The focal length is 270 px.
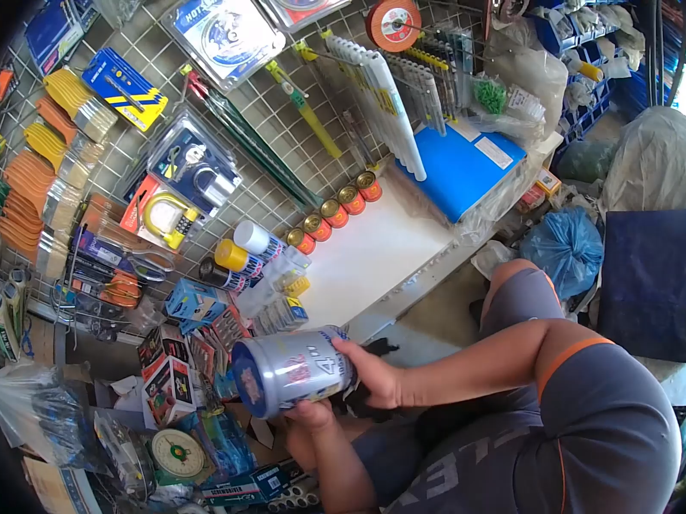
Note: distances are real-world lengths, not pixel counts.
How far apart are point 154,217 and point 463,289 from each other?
919mm

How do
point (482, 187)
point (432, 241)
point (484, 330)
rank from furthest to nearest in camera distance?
point (432, 241), point (482, 187), point (484, 330)

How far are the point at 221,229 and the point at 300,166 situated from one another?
10.10 inches

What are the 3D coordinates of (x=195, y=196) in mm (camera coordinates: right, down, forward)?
(-236, -93, 366)

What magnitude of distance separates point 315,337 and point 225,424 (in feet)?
1.512

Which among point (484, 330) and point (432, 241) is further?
point (432, 241)

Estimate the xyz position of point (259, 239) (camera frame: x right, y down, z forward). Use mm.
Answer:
(-188, -40, 576)

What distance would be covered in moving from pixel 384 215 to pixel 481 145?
1.032 feet

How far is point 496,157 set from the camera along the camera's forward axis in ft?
1.743

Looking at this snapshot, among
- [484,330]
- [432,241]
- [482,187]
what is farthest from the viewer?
[432,241]

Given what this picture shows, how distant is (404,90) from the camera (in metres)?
0.488

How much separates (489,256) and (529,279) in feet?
1.022

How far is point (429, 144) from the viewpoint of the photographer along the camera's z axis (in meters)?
0.579

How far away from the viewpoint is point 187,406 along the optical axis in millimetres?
511

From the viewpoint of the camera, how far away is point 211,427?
521mm

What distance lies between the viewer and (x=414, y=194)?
635 mm

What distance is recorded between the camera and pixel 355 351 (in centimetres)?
35.8

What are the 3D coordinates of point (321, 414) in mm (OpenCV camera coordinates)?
(-37, 241, 354)

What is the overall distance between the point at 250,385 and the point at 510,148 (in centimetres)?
72.8

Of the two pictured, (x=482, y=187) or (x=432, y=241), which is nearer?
(x=482, y=187)

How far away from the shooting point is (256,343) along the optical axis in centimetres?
30.8

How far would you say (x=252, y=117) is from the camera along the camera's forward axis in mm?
463
